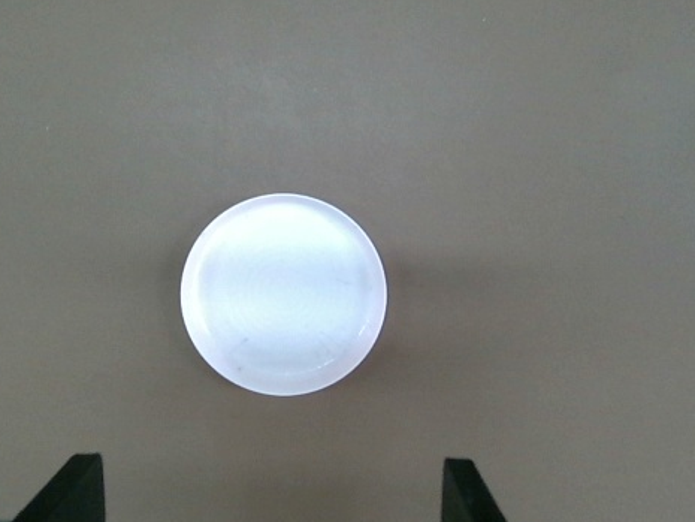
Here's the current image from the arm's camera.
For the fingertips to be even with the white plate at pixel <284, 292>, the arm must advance 37 cm.
